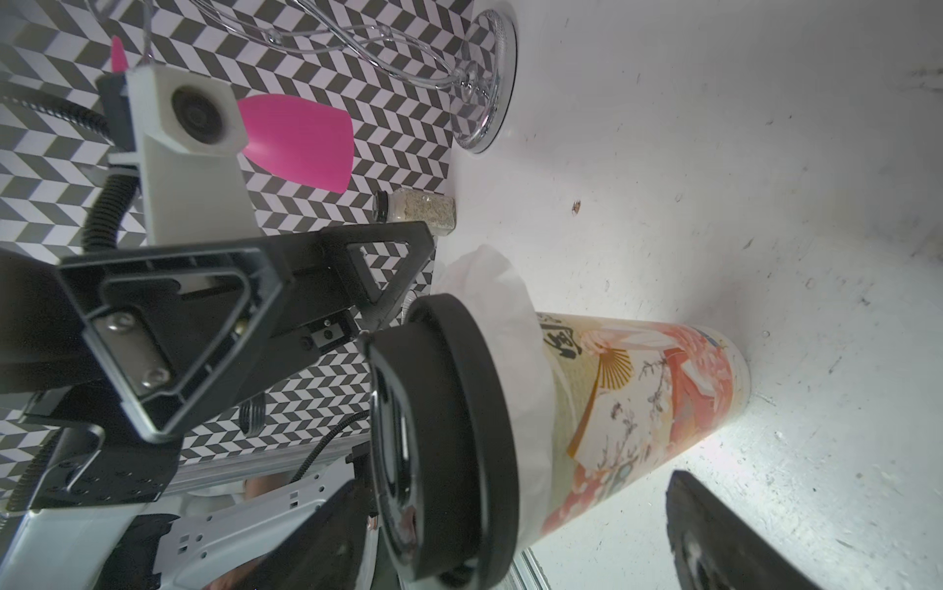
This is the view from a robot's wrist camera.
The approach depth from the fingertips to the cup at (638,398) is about 26 millimeters.
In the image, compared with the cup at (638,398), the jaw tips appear lower.
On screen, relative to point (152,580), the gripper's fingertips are higher.
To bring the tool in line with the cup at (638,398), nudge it right.
